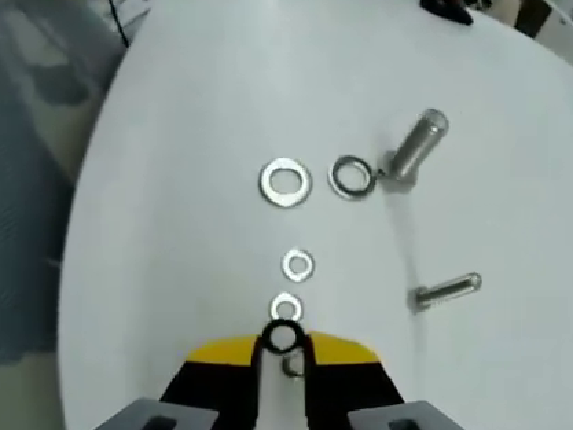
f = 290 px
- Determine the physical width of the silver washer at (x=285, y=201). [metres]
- Maybe 0.034 m.
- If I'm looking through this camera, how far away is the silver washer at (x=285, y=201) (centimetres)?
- It's roughly 18.9 cm from the lens.
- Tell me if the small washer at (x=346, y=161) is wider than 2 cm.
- Yes
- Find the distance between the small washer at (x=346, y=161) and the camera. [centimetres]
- I'd say 20.6 cm.
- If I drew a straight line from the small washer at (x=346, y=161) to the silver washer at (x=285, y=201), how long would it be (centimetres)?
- About 5.7 cm, straight-line.
